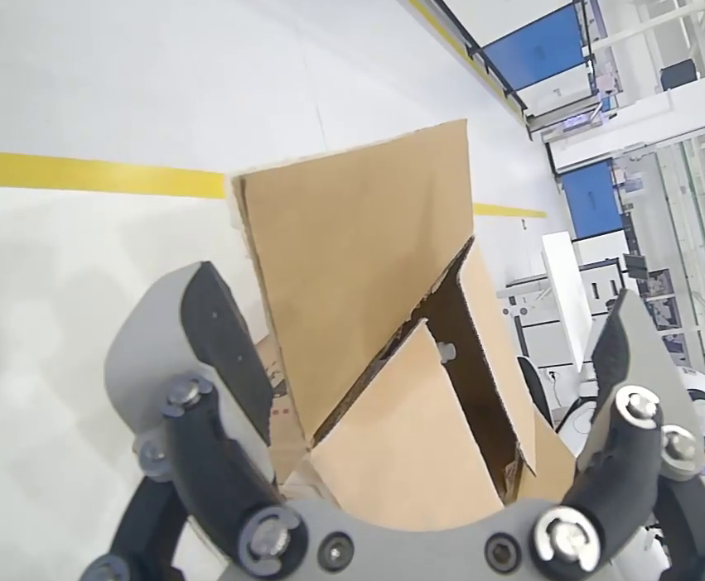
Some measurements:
How far back from the spot at pixel <164, 324> is the box at <359, 251> along the optical axis in inches? Answer in a sentence.
Answer: The depth offset of the box at <359, 251> relative to the spot at pixel <164, 324> is 4.4 inches.
Estimate depth: the spot at pixel <425, 350>. (Unit: inches) Answer in a sentence.
Answer: The camera is separated from the spot at pixel <425, 350> by 10.4 inches.
depth from camera for the spot at pixel <86, 255>
(Unit: inches) Answer in a sentence.
Answer: From the viewpoint of this photo, the spot at pixel <86, 255> is 11.1 inches away.
From where this photo was taken, how far away is the spot at pixel <501, 12> in inches? Answer in a sentence.
Answer: The camera's distance to the spot at pixel <501, 12> comes out to 122.9 inches.
How far is the spot at pixel <86, 255> away from the box at <359, 251> in inches? Answer in a sentence.
Answer: Measured point to point, the spot at pixel <86, 255> and the box at <359, 251> are 7.7 inches apart.
Tell which is farther away: the spot at pixel <278, 184> or the spot at pixel <56, 315>. Answer in a sentence.
Answer: Between the spot at pixel <278, 184> and the spot at pixel <56, 315>, the object deeper in the scene is the spot at pixel <56, 315>.
Please tell me the depth of the spot at pixel <323, 78> as seen from the camera. (Unit: inches) Answer in a sentence.
Answer: Measured from the camera, the spot at pixel <323, 78> is 65.8 inches away.
